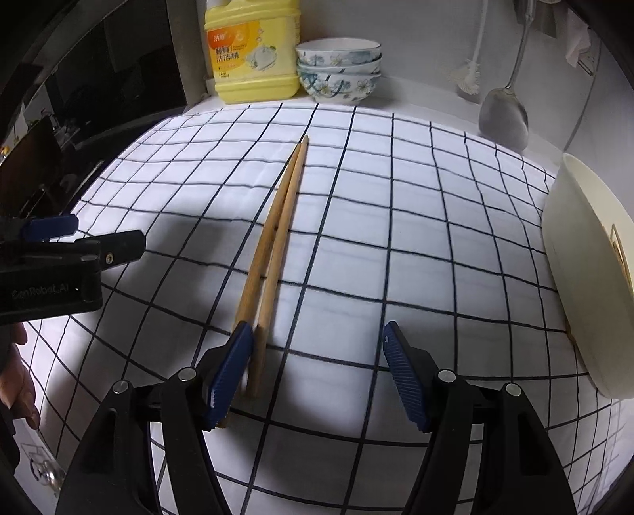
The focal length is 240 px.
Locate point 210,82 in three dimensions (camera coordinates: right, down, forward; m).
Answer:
(-0.208, -0.361, 0.330)

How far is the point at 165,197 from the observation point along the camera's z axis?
0.185 meters

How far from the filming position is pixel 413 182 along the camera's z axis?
0.193 m

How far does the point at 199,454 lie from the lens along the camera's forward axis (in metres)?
0.042

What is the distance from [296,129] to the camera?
23.8 cm

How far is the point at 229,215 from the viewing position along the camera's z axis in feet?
0.557

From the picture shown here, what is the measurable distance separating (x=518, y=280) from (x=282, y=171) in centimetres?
21.5

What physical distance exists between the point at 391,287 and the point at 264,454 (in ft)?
0.379

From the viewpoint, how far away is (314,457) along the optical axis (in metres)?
0.091

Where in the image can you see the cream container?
(586, 277)

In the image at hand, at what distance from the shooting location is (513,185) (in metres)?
0.205

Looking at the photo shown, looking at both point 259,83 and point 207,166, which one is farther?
point 259,83

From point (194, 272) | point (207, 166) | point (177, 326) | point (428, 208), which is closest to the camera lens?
point (177, 326)

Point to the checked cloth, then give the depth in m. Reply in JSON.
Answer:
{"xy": [396, 258], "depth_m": 0.151}

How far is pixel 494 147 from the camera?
0.724 ft

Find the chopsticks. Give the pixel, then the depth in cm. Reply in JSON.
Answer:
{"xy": [277, 246], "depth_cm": 15.1}

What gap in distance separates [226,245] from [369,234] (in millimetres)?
96

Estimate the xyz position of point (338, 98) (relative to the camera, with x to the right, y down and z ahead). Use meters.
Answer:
(0.027, -0.226, 0.262)

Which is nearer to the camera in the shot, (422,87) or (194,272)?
(194,272)

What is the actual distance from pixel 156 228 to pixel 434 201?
0.230 m
